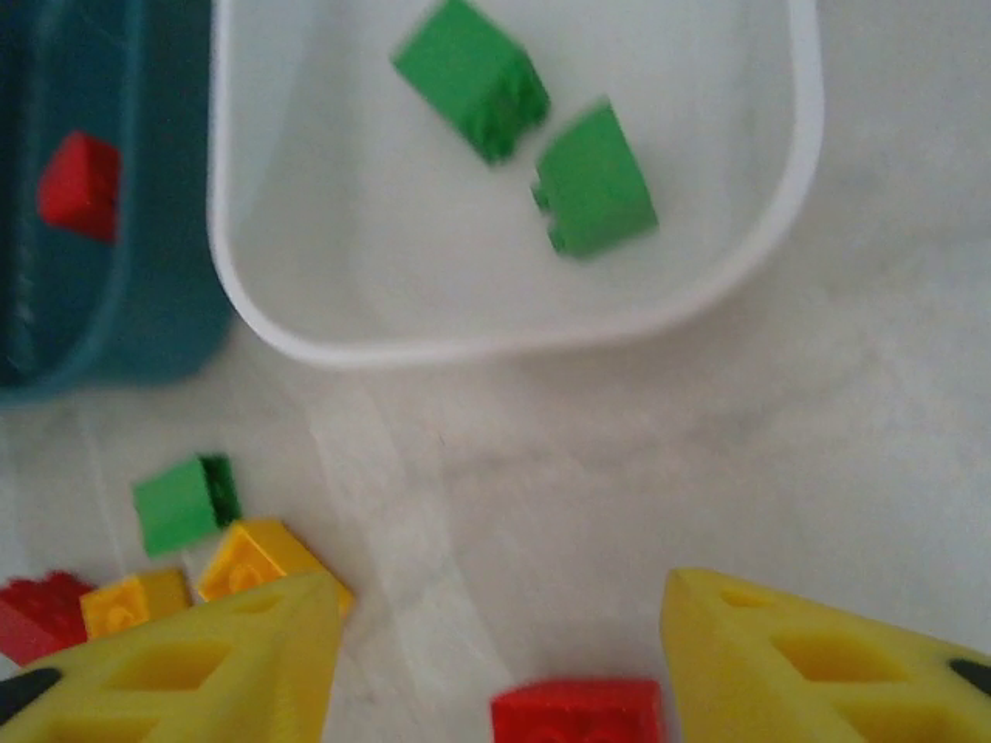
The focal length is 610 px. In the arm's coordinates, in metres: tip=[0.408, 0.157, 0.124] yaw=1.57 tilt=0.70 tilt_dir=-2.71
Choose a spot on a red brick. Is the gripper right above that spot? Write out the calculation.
Red brick: at (581, 712)
Going straight down, the gripper lands at: (611, 534)
Gap right in the image ≈ -0.008 m
Gap up in the image ≈ -0.047 m
Image right, in the arm's axes = (cos(yaw), sin(yaw)) = (cos(1.57), sin(1.57)) = (0.001, 1.000)
Image up, in the arm's axes = (-sin(yaw), cos(yaw)) = (-1.000, 0.001)
Move = gap right × image right + gap up × image up = -0.008 × (0.001, 1.000) + (-0.047) × (-1.000, 0.001) = (0.047, -0.008) m
Goal = tip + move = (0.408, 0.157) + (0.047, -0.008) = (0.455, 0.149) m
Distance to move = √(0.047² + (-0.008)²) = 0.048 m
Lined up (within 0.02 m)? 0.048 ≥ 0.02, so no
